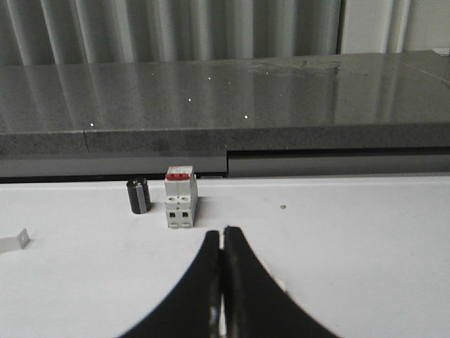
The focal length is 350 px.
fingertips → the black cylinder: 15.7 in
